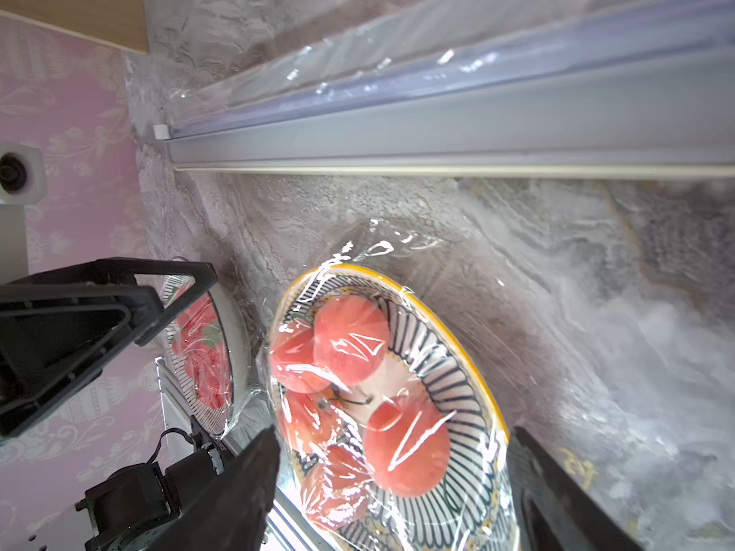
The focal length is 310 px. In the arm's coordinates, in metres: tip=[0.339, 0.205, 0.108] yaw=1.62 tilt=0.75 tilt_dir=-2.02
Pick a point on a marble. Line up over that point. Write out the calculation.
Marble: pixel (634, 301)
Going straight down, the gripper lands at: (471, 376)
Gap right in the image ≈ 0.054 m
Gap up in the image ≈ 0.035 m
Image right, in the arm's axes = (cos(yaw), sin(yaw)) = (cos(1.62), sin(1.62)) = (-0.049, 0.999)
Image up, in the arm's axes = (-sin(yaw), cos(yaw)) = (-0.999, -0.049)
Move = gap right × image right + gap up × image up = 0.054 × (-0.049, 0.999) + 0.035 × (-0.999, -0.049) = (-0.038, 0.052) m
Goal = tip + move = (0.339, 0.205) + (-0.038, 0.052) = (0.301, 0.257) m
Distance to move = √((-0.038)² + 0.052²) = 0.064 m
Lined up before the move (within 0.02 m)? 0.064 ≥ 0.02, so no
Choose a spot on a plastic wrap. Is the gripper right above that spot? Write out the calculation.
Plastic wrap: pixel (392, 427)
Going straight down, the gripper lands at: (471, 376)
Gap right in the image ≈ -0.040 m
Gap up in the image ≈ -0.035 m
Image right, in the arm's axes = (cos(yaw), sin(yaw)) = (cos(1.62), sin(1.62)) = (-0.049, 0.999)
Image up, in the arm's axes = (-sin(yaw), cos(yaw)) = (-0.999, -0.049)
Move = gap right × image right + gap up × image up = -0.040 × (-0.049, 0.999) + (-0.035) × (-0.999, -0.049) = (0.037, -0.038) m
Goal = tip + move = (0.339, 0.205) + (0.037, -0.038) = (0.376, 0.167) m
Distance to move = √(0.037² + (-0.038)²) = 0.053 m
Lined up (within 0.02 m)? 0.053 ≥ 0.02, so no
